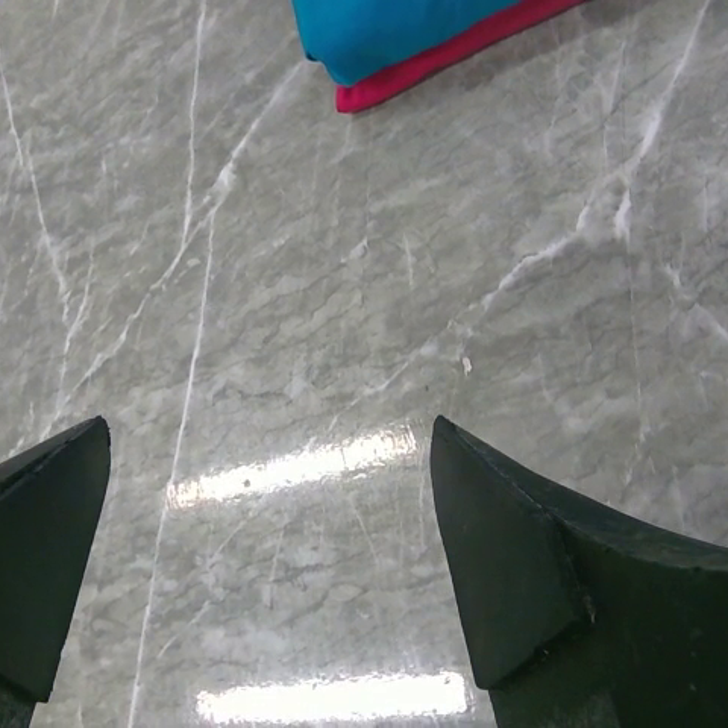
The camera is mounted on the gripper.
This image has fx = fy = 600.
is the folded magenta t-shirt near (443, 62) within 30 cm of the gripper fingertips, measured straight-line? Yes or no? Yes
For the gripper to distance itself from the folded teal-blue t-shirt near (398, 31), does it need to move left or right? Left
